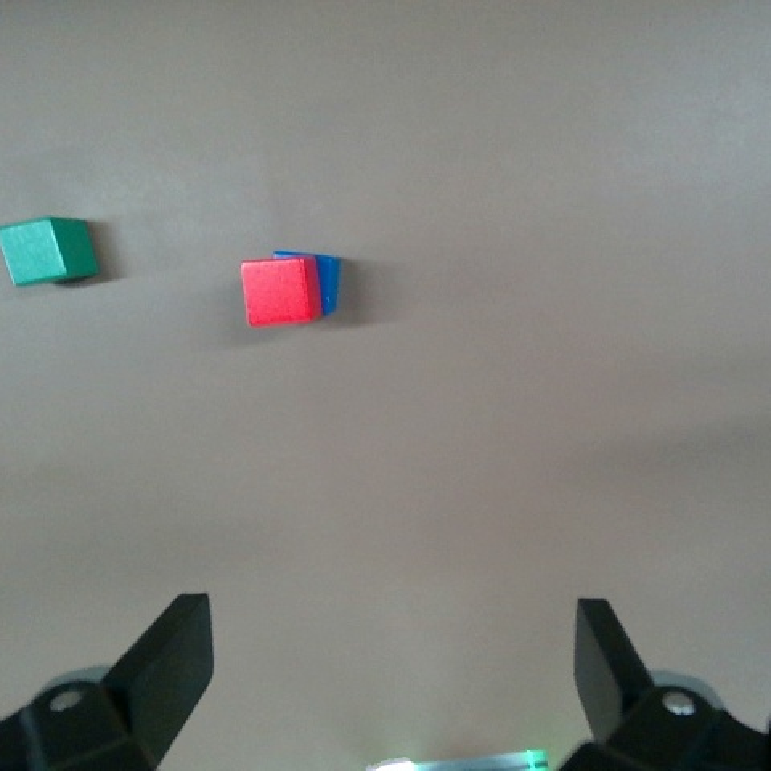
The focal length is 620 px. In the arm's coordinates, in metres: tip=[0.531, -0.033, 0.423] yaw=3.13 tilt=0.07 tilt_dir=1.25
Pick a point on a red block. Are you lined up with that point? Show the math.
Red block: pixel (281, 288)
Where the gripper would land: (434, 370)
Offset right in the picture ≈ -0.113 m
Offset up in the picture ≈ 0.080 m
Picture right, in the arm's axes = (cos(yaw), sin(yaw)) = (cos(3.13), sin(3.13)) = (-1.000, 0.012)
Picture up, in the arm's axes = (-sin(yaw), cos(yaw)) = (-0.012, -1.000)
Move = offset right × picture right + offset up × picture up = -0.113 × (-1.000, 0.012) + 0.080 × (-0.012, -1.000) = (0.112, -0.081) m
Goal = tip + move = (0.531, -0.033) + (0.112, -0.081) = (0.643, -0.114) m
Length of the move = √(0.112² + (-0.081)²) = 0.138 m
Lined up (within 0.02 m)? 0.138 ≥ 0.02, so no
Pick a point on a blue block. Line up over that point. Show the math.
Blue block: pixel (328, 265)
Where the gripper would land: (434, 370)
Offset right in the picture ≈ -0.087 m
Offset up in the picture ≈ 0.097 m
Picture right, in the arm's axes = (cos(yaw), sin(yaw)) = (cos(3.13), sin(3.13)) = (-1.000, 0.012)
Picture up, in the arm's axes = (-sin(yaw), cos(yaw)) = (-0.012, -1.000)
Move = offset right × picture right + offset up × picture up = -0.087 × (-1.000, 0.012) + 0.097 × (-0.012, -1.000) = (0.086, -0.098) m
Goal = tip + move = (0.531, -0.033) + (0.086, -0.098) = (0.617, -0.131) m
Length of the move = √(0.086² + (-0.098)²) = 0.130 m
Lined up already (within 0.02 m)? 0.130 ≥ 0.02, so no
